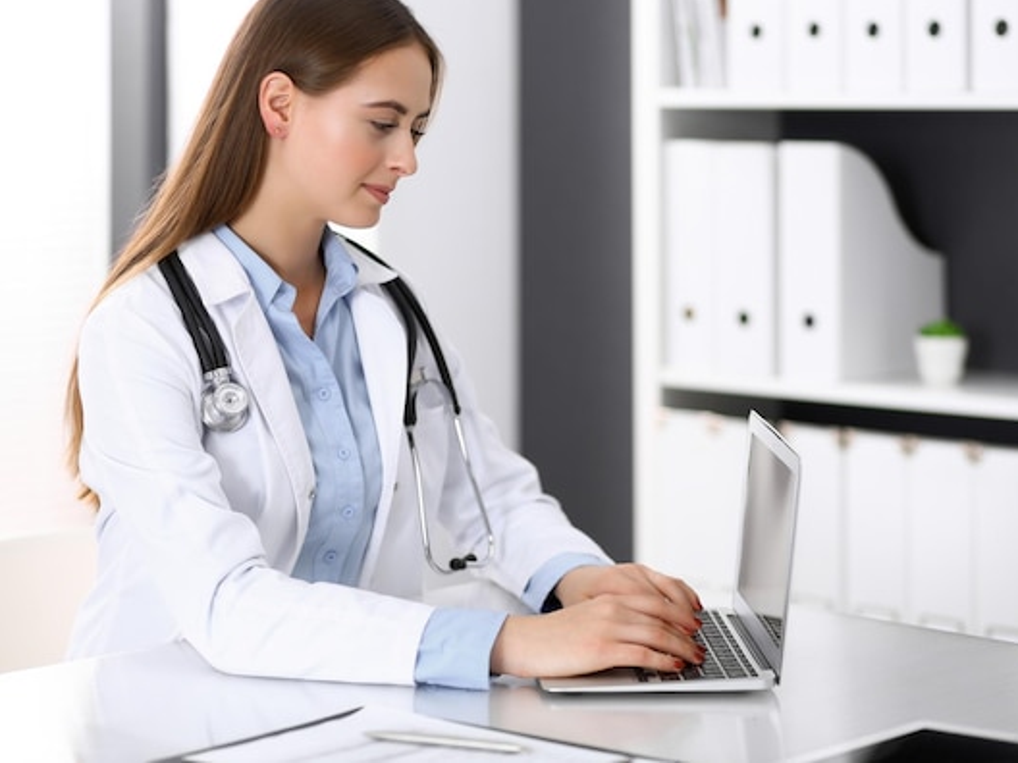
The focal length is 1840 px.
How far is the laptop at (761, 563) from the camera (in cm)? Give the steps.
Edges: (763, 419), (548, 693)
True size ~ 30.6 cm
Size in pixels = sqrt((763 - 548)**2 + (693 - 419)**2) = 348 px
Depth = focal length * true size / size in pixels = 1840 * 30.6 / 348 = 161.8 cm
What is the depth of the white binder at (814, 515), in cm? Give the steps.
Edges: (810, 426), (822, 606)
True size ~ 28.4 cm
Size in pixels = sqrt((822 - 810)**2 + (606 - 426)**2) = 180 px
Depth = focal length * true size / size in pixels = 1840 * 28.4 / 180 = 290.3 cm
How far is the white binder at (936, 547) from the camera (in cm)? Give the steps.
Edges: (941, 442), (940, 628)
True size ~ 27.9 cm
Size in pixels = sqrt((941 - 940)**2 + (628 - 442)**2) = 186 px
Depth = focal length * true size / size in pixels = 1840 * 27.9 / 186 = 276.0 cm
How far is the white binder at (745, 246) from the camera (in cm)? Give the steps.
Edges: (741, 143), (741, 374)
True size ~ 37.1 cm
Size in pixels = 374 - 143 = 231 px
Depth = focal length * true size / size in pixels = 1840 * 37.1 / 231 = 295.5 cm
